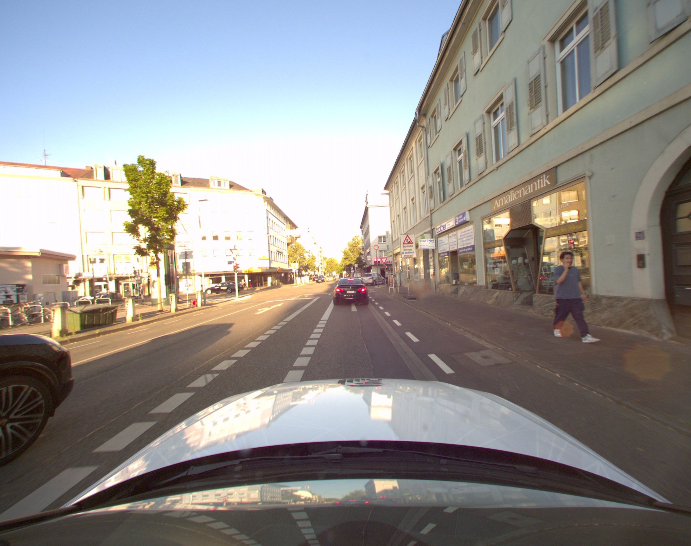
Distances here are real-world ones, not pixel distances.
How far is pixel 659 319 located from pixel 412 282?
17802mm

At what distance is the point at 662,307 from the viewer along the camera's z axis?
4583 millimetres

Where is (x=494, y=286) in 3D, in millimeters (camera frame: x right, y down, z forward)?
(5686, 508, 10049)

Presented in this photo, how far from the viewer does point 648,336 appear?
15.1 ft

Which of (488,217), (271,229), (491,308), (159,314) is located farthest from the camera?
(271,229)

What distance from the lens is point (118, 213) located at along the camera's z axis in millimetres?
40562

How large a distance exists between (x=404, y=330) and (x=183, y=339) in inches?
231

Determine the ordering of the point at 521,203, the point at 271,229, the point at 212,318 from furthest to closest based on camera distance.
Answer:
the point at 271,229 > the point at 212,318 > the point at 521,203

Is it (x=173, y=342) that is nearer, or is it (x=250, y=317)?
(x=173, y=342)

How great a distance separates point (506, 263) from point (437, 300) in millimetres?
3467

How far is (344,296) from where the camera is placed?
1356 centimetres

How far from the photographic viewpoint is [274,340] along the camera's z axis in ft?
21.5

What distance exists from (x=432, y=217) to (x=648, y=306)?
40.6 ft

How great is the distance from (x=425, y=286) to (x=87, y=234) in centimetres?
4638

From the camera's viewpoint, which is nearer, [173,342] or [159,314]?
[173,342]

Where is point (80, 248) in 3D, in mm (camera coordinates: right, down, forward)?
(-35965, -3311, 38665)

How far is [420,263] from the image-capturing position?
19.6 metres

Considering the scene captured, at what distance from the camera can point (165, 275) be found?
19924 mm

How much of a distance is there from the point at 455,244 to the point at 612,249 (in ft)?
26.1

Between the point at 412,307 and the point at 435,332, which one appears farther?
the point at 412,307

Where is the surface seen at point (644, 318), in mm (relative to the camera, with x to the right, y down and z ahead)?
(5429, 817, 4668)

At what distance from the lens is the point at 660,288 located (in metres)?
4.65

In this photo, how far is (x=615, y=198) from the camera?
515 cm
